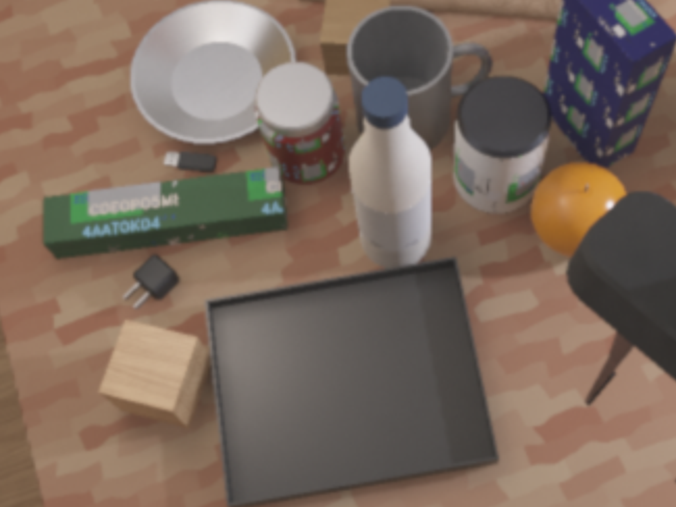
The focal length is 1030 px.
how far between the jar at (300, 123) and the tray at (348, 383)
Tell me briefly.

My estimate is 8.4 inches.

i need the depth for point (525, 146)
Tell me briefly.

Somewhere near 30.7 inches.

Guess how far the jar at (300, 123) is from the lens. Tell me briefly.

32.1 inches or so.

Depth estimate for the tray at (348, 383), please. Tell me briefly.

Roughly 32.7 inches.

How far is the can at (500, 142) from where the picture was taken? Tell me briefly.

Close to 30.8 inches.

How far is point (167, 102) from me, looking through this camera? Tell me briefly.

Around 37.0 inches.

